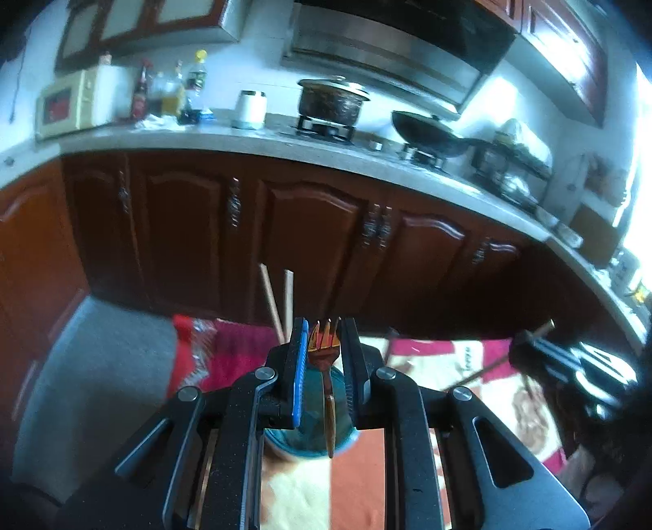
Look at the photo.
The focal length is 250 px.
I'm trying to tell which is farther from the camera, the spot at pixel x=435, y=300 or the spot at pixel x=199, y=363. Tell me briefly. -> Probably the spot at pixel x=435, y=300.
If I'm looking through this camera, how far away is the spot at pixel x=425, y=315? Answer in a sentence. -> Its depth is about 97.7 cm.
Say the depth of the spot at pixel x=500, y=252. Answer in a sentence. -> Its depth is about 80.4 cm.
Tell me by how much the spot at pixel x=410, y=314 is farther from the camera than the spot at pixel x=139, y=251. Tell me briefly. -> 23.2 cm more distance.
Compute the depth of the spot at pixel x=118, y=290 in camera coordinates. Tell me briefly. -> Maybe 83.9 cm.
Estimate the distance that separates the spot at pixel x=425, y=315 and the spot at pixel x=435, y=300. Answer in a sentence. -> I get 8.7 cm.
